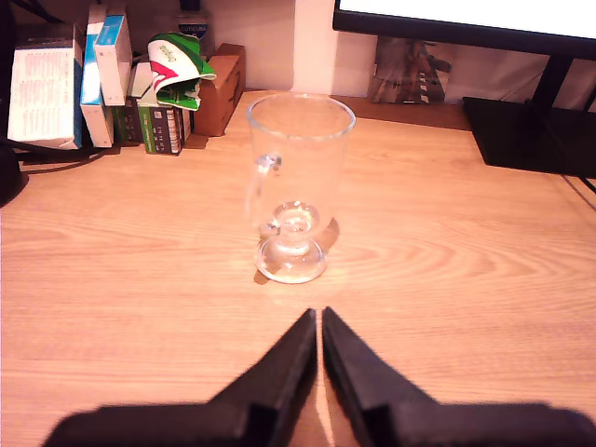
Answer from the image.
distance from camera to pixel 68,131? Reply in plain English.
Measured from the camera, pixel 68,131 is 35.9 cm away.
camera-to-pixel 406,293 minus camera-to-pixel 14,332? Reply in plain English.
Measured from the camera, pixel 406,293 sits behind pixel 14,332 by 5.1 cm.
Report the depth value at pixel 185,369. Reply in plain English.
The distance from the camera to pixel 185,369 comes out to 23.3 cm.
